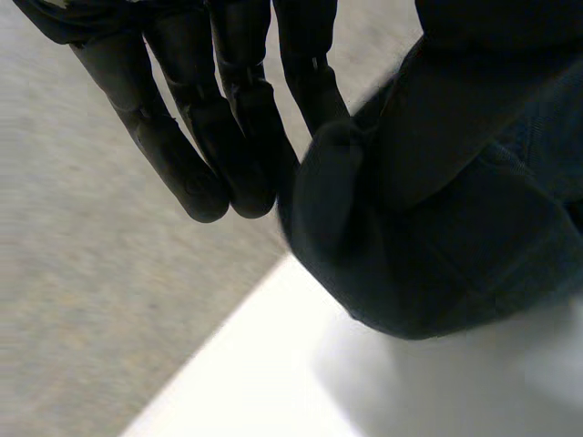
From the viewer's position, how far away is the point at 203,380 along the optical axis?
1.562ft

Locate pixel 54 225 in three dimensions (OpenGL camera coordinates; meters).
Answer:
(-0.335, -0.005, -0.499)

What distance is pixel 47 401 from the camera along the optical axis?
49.8 cm

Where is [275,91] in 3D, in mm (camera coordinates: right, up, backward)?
(-28, 218, -597)

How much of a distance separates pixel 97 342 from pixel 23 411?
0.411 feet

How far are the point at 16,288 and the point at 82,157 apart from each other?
0.201 meters

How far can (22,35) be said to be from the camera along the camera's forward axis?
488 mm

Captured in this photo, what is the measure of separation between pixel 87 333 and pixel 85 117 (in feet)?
1.023

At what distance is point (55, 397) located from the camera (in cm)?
50.0

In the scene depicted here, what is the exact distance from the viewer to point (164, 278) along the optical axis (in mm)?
543

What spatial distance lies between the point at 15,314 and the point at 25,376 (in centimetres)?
8.8

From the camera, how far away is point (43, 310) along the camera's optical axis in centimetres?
49.6

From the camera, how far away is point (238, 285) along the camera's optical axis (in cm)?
57.7

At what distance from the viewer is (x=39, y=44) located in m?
0.494

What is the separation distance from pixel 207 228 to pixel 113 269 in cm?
14.7

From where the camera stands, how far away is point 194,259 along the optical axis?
1.827ft

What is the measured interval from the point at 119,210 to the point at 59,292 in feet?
0.461

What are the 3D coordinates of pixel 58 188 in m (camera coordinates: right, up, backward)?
(-0.330, 0.047, -0.501)
